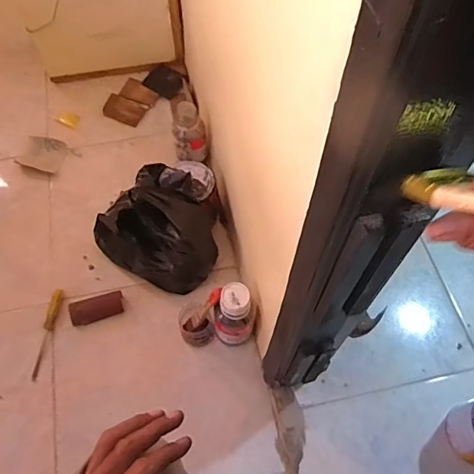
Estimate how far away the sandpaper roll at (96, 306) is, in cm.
90.5
